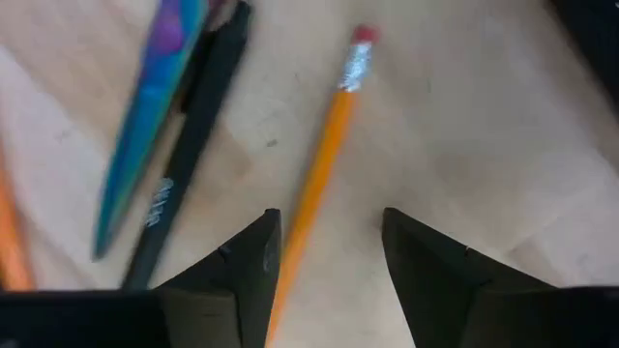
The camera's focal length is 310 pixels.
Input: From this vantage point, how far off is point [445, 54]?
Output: 9.6 centimeters
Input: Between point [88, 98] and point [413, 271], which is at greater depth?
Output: point [88, 98]
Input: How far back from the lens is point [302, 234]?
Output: 11.0 centimeters
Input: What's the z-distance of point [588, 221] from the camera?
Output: 10.0 centimeters
